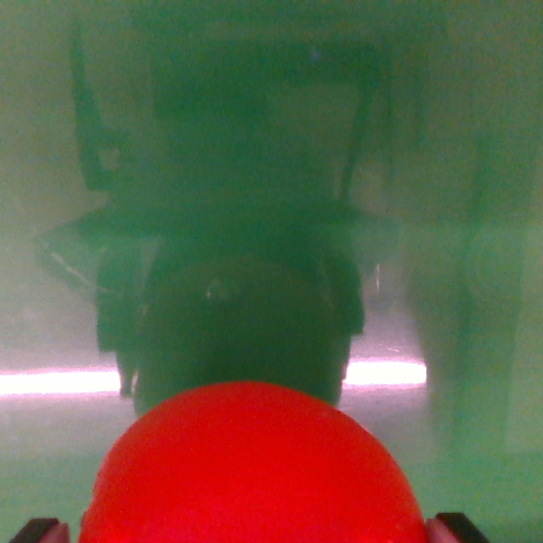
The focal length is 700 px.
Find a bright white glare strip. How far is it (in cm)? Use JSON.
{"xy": [365, 373], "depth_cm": 18.5}
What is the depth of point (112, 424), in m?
0.186
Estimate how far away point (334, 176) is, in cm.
16.8
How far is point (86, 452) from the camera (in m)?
0.188
